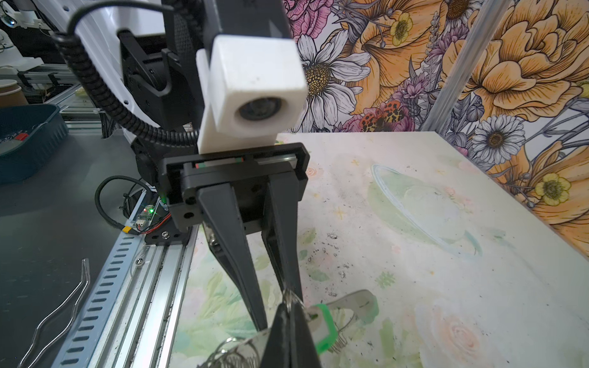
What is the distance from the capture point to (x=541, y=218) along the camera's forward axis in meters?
0.502

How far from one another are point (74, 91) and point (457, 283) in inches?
48.08

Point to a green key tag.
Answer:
(324, 328)

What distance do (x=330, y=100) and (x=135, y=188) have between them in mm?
572

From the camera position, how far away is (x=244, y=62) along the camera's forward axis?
7.1 cm

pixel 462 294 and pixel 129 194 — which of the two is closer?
pixel 462 294

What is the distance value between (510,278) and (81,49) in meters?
0.574

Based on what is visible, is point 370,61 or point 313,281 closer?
point 313,281

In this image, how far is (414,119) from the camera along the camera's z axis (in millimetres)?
768

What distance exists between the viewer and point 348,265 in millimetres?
355

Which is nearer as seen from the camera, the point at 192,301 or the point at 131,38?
the point at 131,38

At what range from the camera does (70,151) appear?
1.687 feet

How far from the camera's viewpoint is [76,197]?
16.28 inches

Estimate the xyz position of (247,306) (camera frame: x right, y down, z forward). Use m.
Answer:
(-0.026, 0.063, 0.114)

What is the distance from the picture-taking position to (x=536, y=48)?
0.513m

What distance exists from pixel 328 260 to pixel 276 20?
0.337 meters

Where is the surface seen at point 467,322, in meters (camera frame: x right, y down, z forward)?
(0.248, 0.186, 0.304)

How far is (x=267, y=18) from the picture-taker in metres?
0.077
